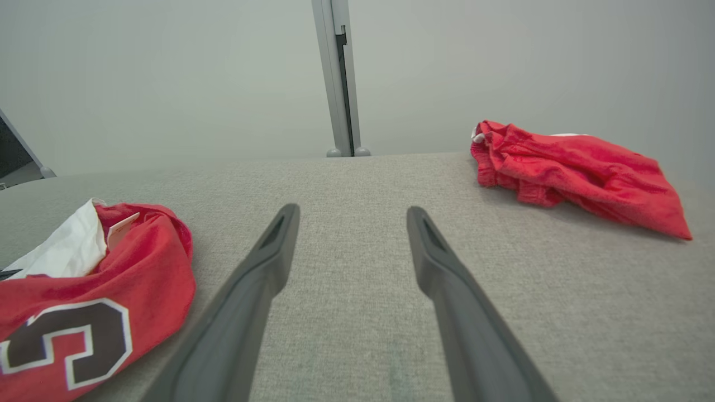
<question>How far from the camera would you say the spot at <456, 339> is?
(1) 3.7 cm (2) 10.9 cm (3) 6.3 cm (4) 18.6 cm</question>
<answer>3</answer>
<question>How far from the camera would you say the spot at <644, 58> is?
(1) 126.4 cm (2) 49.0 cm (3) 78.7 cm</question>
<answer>2</answer>
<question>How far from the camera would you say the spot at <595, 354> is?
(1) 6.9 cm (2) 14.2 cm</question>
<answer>2</answer>
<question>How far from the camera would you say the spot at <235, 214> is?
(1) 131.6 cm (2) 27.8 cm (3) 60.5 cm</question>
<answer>2</answer>
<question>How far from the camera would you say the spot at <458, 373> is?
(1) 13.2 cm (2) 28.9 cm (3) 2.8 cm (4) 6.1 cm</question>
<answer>4</answer>
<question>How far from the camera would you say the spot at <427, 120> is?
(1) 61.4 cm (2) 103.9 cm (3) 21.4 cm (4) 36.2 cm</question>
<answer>1</answer>
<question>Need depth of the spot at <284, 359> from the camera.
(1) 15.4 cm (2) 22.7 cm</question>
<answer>1</answer>
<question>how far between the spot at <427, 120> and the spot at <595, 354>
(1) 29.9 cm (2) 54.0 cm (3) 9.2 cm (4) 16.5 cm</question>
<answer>2</answer>
